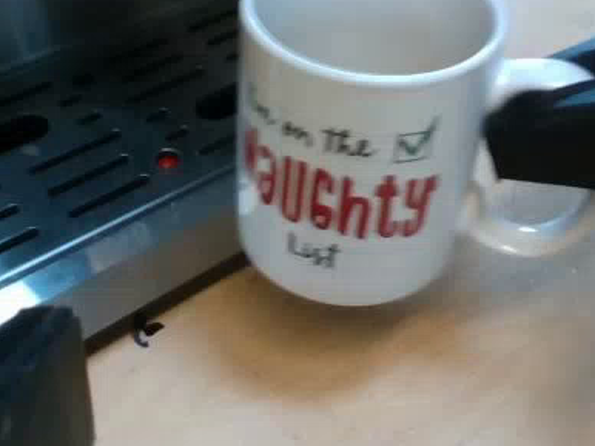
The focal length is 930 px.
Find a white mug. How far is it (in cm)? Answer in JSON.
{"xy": [326, 224], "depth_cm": 29.3}
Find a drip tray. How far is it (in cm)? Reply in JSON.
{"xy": [71, 181], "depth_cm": 37.6}
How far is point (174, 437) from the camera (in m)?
0.357
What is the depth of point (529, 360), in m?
0.396
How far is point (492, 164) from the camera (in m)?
0.295
